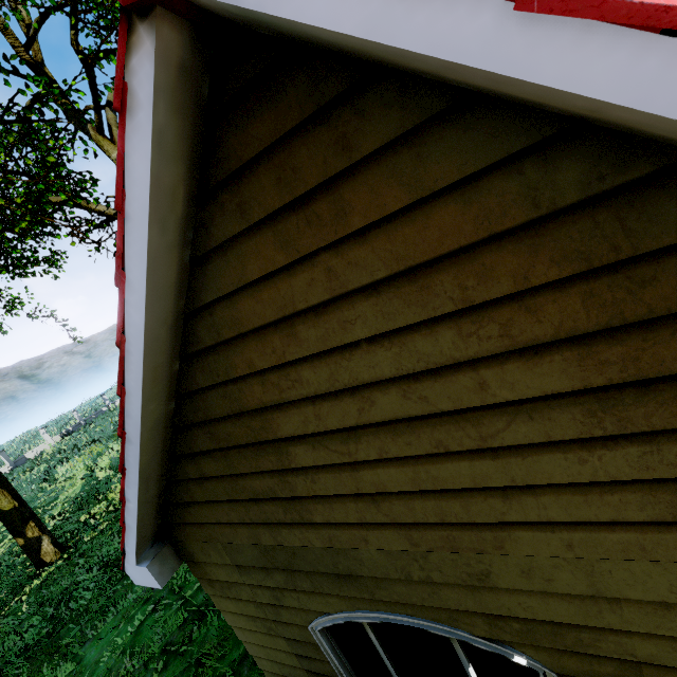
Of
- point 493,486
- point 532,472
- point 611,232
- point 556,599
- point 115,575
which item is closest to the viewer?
point 611,232

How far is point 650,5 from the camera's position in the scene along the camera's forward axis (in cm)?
78

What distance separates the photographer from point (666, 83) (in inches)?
32.2

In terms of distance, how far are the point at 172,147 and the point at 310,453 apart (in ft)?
6.07

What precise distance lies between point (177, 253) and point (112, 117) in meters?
18.3

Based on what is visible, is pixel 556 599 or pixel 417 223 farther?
pixel 556 599

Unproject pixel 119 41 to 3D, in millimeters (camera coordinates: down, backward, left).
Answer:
(-1121, -1278, 829)

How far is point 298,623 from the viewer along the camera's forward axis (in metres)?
3.18

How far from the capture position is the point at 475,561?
2.06 metres

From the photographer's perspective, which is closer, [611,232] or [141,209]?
[611,232]

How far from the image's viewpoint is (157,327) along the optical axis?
78.3 inches

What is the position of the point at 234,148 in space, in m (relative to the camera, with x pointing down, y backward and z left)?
(-0.90, -1.60, 0.49)

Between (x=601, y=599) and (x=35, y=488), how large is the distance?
2920 cm

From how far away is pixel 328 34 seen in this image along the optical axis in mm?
1080

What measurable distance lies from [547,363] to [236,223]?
63.8 inches

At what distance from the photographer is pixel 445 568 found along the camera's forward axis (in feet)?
7.12

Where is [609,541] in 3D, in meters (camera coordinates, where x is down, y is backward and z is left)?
(1.01, -1.69, -1.35)

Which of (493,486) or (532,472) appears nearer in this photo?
(532,472)

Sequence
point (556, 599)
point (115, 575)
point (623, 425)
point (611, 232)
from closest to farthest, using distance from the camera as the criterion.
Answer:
point (611, 232), point (623, 425), point (556, 599), point (115, 575)

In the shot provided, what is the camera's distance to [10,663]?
7.92 meters

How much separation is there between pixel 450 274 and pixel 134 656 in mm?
9152

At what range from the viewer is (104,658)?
22.4ft

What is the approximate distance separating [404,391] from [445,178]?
1023 millimetres
